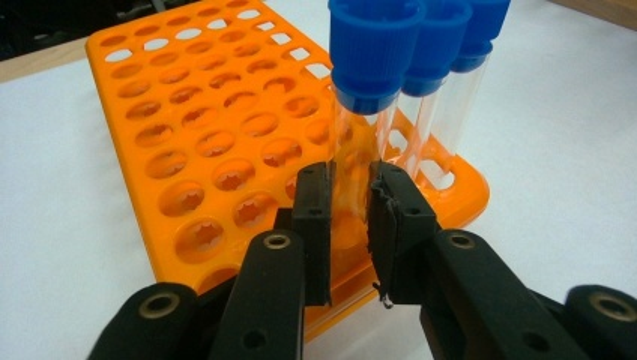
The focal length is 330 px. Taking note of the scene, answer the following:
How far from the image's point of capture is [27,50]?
1.415 m

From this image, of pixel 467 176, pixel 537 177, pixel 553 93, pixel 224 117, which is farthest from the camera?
pixel 553 93

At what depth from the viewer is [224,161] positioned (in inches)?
5.50

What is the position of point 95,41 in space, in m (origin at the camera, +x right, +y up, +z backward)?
(-0.149, 0.093, -0.216)

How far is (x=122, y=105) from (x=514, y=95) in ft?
0.831

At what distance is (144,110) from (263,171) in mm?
83

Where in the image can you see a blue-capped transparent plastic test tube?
(359,141)

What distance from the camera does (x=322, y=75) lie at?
0.594 feet

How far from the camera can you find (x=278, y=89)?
175mm

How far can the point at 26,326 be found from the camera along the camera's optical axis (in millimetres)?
148

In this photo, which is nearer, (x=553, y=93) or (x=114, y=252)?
(x=114, y=252)

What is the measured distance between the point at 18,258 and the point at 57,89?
0.165 meters

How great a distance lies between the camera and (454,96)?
97 mm

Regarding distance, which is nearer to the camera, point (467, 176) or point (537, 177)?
point (467, 176)

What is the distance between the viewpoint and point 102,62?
0.199 m

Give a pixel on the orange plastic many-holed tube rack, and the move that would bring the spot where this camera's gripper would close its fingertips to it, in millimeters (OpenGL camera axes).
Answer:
(217,141), offset (-57, 24, -37)

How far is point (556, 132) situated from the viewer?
207 millimetres

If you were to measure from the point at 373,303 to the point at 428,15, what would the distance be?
119 mm

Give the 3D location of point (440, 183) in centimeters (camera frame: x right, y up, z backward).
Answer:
(4.8, -0.1, -12.6)
